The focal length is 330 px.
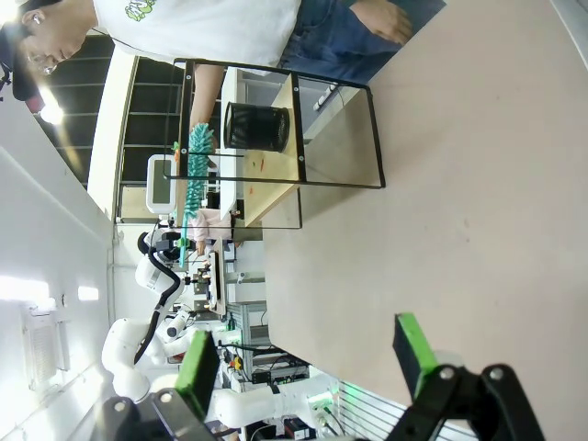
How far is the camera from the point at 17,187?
2.054 metres

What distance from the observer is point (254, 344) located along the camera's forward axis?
2.399 meters

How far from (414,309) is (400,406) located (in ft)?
1.276

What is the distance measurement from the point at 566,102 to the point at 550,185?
9.0 centimetres

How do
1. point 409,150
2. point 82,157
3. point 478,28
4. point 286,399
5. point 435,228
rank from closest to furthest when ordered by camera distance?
point 478,28 → point 435,228 → point 409,150 → point 286,399 → point 82,157

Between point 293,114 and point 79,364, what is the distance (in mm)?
4175

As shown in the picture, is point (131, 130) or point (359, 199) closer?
point (359, 199)

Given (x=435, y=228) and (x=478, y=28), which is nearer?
(x=478, y=28)

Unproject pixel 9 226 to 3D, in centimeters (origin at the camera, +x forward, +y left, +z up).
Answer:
(193.0, 227.3, 0.8)

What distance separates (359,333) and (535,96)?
52.1 cm

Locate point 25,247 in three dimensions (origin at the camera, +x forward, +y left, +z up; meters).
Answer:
(2.195, 2.347, -0.176)

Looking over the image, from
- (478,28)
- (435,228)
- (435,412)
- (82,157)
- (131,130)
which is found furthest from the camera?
(131,130)

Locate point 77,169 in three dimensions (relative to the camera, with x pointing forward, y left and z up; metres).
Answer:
(4.679, 3.653, 0.975)

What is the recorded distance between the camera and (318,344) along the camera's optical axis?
81.8 cm

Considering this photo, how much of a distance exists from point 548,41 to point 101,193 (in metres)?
5.874

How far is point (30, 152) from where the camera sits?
2229mm

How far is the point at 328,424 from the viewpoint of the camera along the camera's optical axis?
0.932m

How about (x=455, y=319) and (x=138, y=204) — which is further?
(x=138, y=204)

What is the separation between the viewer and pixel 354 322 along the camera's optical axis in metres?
0.655

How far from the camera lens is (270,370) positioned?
2425mm

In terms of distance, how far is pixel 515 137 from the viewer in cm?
30.6

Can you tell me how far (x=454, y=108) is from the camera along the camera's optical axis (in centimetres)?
39.4

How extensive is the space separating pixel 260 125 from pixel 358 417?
852 millimetres
